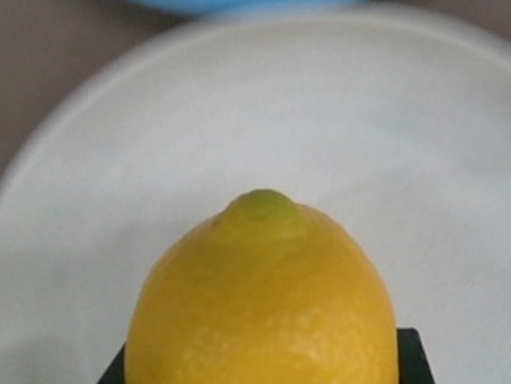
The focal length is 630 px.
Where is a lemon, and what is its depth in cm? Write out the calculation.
Position in the image: (262, 363)
Endpoints: (126, 353), (397, 353)
Apparent size = 397 - 126 = 271 px
Real size ≈ 5.6 cm
Depth = focal length · real size / apparent size = 630 · 5.6 / 271 = 13.0 cm
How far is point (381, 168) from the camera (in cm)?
20.5
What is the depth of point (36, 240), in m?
0.198
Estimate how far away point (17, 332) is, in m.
0.201
